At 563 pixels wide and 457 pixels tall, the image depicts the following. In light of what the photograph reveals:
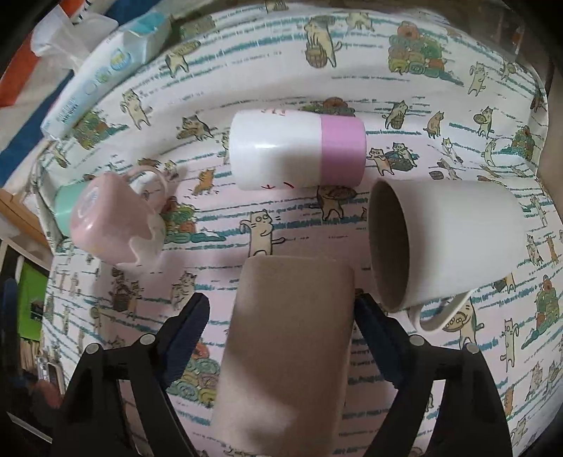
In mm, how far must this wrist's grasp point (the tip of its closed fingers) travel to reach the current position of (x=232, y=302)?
59

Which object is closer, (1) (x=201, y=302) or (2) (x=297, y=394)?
(2) (x=297, y=394)

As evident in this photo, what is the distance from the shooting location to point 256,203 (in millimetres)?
208

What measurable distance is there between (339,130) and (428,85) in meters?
0.14

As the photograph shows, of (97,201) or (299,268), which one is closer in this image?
(299,268)

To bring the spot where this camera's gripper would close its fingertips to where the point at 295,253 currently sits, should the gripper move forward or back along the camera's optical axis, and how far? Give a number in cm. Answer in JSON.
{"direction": "forward", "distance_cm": 4.8}

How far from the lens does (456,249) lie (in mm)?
81

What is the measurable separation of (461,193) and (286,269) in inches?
4.24

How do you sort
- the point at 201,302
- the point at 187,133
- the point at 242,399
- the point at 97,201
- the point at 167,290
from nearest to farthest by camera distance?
the point at 242,399, the point at 201,302, the point at 97,201, the point at 167,290, the point at 187,133

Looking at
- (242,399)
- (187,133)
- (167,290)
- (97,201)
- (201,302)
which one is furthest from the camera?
(187,133)

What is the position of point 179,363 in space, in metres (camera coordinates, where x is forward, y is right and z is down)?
(0.069, -0.041, 0.051)

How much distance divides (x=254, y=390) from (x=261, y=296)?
0.04 metres

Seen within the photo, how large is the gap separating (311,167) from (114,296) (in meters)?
0.26

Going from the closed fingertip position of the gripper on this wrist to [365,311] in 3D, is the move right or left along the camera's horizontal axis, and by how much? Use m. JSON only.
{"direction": "right", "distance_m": 0.039}

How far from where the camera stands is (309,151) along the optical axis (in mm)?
153

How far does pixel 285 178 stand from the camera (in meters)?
0.17

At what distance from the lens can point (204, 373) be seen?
14.3 cm

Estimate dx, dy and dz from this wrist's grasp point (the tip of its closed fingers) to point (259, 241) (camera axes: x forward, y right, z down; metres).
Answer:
(0.060, -0.021, -0.033)

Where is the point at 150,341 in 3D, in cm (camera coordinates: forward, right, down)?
(6.7, -5.2, 4.1)

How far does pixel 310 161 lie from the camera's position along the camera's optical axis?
0.515ft

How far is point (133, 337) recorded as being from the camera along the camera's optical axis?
167mm

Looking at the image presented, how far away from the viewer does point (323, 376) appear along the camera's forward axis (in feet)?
0.26

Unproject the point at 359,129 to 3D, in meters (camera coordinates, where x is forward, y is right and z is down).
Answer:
(0.146, 0.061, -0.084)

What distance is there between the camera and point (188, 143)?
0.752 ft

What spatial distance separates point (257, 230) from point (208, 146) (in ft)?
0.46

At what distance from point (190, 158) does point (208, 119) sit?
0.244 ft
